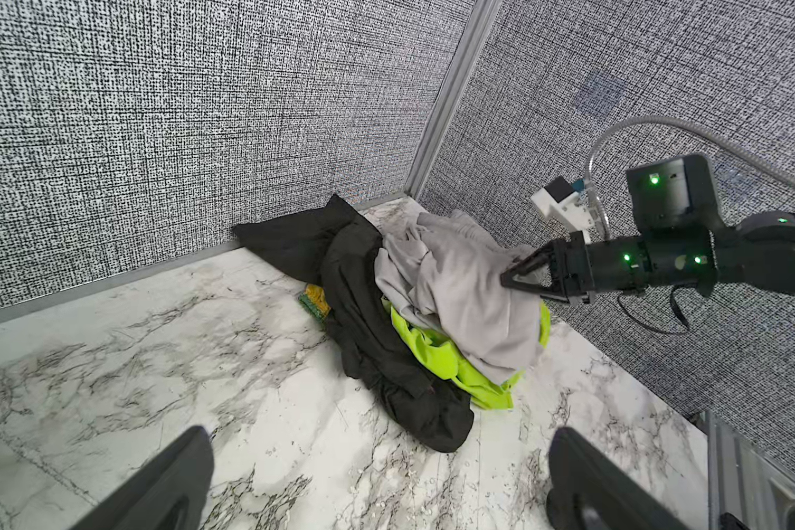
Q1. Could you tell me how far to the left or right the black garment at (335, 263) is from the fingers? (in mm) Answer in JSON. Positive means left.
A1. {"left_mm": 55}

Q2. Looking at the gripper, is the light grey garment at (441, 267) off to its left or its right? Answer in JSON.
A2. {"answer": "right"}

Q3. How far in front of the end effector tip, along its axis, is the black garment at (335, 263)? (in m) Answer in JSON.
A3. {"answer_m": 0.376}

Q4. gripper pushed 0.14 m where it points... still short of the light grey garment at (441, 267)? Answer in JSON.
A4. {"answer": true}

